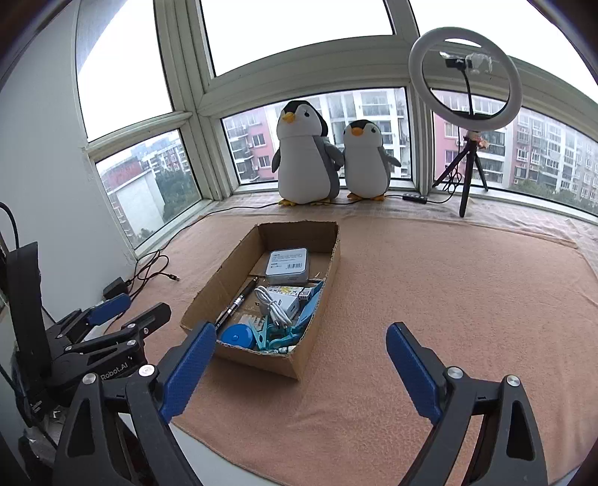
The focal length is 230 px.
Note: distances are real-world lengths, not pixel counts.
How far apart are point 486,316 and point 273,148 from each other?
2.518ft

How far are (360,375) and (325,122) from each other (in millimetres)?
595

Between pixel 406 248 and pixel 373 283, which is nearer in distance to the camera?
pixel 373 283

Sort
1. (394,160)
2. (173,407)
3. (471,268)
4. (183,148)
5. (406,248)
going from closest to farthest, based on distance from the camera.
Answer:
(173,407), (471,268), (406,248), (394,160), (183,148)

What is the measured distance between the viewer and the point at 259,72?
507 millimetres

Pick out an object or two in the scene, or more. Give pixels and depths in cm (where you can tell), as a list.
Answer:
- round blue tape measure [234, 332]: 29.8 cm
- grey tin [287, 263]: 38.0 cm
- tripod [465, 78]
- black pen [239, 299]: 35.9 cm
- open cardboard box [209, 288]: 33.1 cm

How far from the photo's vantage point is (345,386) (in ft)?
0.755

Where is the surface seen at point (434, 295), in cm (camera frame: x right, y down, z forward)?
(20.2, 5.4, 30.3)

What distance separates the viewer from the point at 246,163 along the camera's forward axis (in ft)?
2.680

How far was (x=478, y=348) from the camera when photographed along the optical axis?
214 mm

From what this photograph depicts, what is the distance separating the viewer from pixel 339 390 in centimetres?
22.8

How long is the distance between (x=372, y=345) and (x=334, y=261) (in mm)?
139

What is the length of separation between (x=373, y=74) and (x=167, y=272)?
71.7cm

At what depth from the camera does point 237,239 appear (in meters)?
0.554

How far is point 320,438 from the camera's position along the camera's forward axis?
0.185 m

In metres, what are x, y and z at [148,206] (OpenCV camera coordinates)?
(-0.503, -0.175, 0.636)

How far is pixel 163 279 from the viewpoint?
47.9 centimetres

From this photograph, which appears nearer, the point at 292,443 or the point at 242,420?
the point at 292,443
